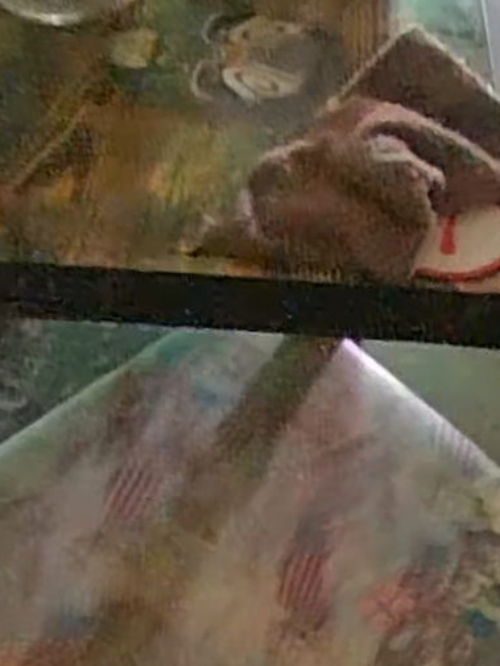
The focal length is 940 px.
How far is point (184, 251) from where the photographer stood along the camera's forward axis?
0.536 m

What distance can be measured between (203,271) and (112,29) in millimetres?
261

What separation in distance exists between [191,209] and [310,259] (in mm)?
80

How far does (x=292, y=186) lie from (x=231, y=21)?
0.752 feet

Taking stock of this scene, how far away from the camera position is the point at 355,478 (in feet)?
2.582

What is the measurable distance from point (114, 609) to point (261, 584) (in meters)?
0.112

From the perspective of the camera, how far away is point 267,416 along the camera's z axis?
82.4cm

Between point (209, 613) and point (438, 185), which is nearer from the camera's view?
point (438, 185)

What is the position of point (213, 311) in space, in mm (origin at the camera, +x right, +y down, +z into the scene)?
(-21, -12, 544)

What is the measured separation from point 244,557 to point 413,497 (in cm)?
14.9

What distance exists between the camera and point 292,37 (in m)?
0.684

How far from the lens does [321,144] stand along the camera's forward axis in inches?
22.14

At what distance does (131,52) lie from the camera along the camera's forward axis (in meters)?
0.683

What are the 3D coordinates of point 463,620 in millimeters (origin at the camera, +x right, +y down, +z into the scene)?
(160, 215, 693)

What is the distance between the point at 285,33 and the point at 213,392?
317 mm

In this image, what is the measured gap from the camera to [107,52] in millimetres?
677

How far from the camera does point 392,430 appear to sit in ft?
2.689

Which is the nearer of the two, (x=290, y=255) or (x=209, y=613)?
(x=290, y=255)

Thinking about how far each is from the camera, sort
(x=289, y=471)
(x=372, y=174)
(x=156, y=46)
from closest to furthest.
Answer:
(x=372, y=174), (x=156, y=46), (x=289, y=471)

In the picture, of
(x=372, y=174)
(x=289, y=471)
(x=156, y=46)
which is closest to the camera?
(x=372, y=174)

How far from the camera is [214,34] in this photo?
700 mm

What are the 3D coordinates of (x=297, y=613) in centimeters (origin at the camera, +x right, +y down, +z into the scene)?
(3.6, 21.1, 70.4)

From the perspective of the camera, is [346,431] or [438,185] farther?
[346,431]
